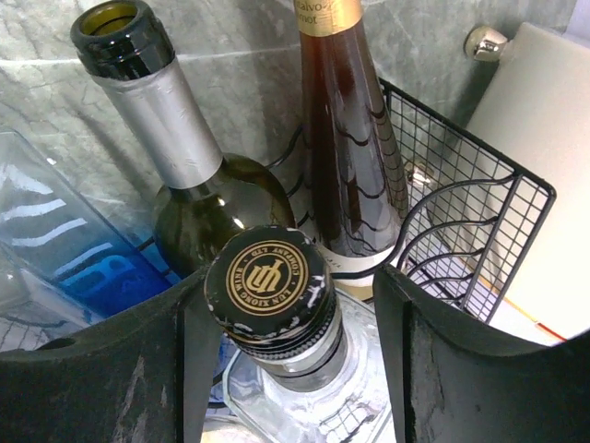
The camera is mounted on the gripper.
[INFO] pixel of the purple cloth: purple cloth not found
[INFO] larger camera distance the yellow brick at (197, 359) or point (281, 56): not found
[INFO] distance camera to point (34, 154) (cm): 17.1
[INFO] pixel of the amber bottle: (346, 157)
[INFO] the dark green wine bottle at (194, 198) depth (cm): 18.2
